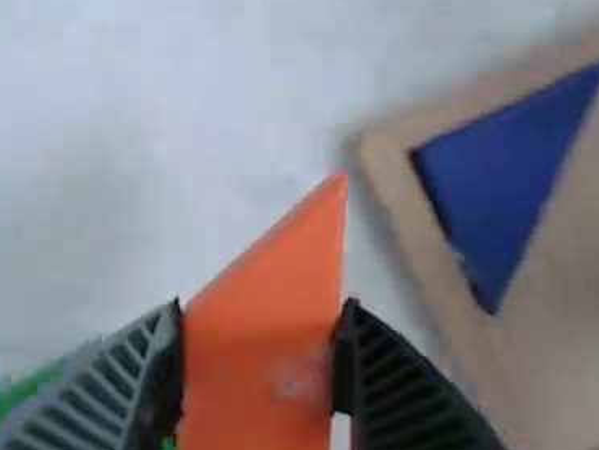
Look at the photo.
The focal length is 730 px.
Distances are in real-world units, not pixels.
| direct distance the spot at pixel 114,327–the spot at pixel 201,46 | 7.6 cm |
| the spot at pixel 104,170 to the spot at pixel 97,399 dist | 9.0 cm |
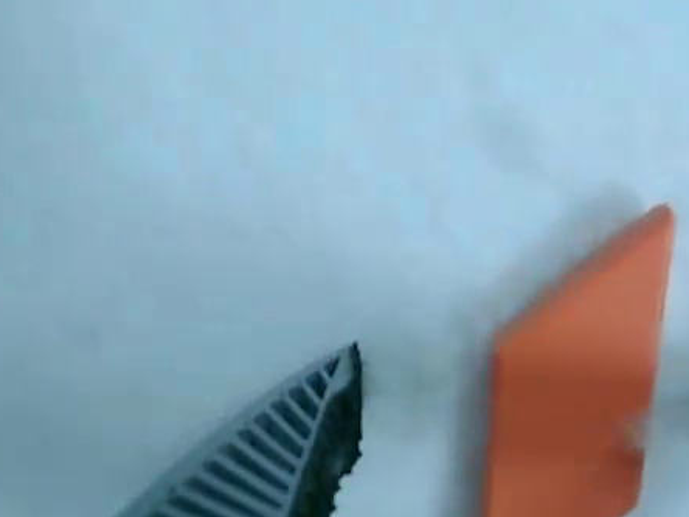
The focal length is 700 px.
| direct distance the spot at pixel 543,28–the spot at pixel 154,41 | 6.0 cm |
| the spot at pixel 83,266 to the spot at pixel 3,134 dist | 2.4 cm |
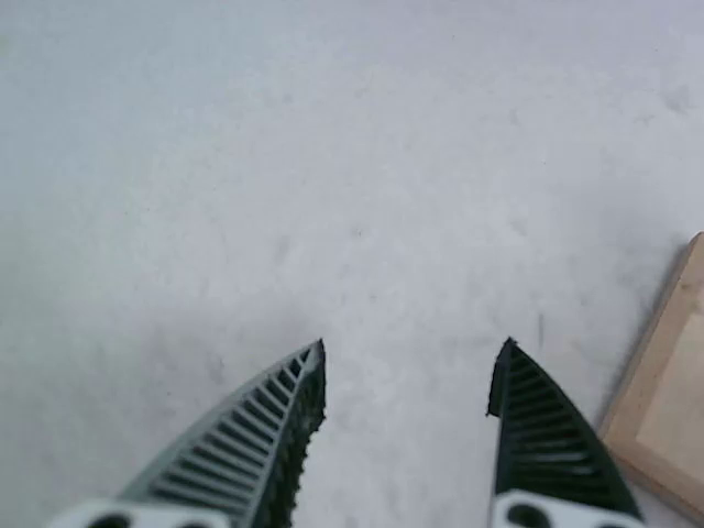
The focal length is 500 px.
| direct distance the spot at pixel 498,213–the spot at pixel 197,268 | 13.0 cm |
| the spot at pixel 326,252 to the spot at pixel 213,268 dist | 4.5 cm |
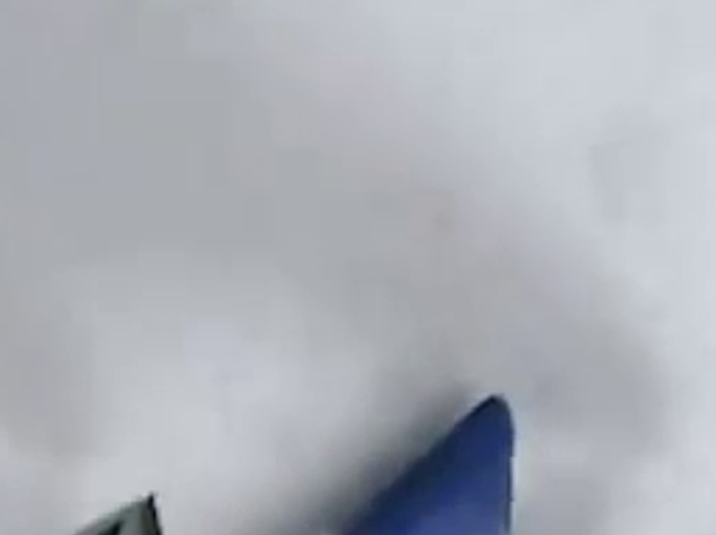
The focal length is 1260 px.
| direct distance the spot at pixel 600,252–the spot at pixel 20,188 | 5.7 cm |
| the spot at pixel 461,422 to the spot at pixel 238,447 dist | 2.4 cm |
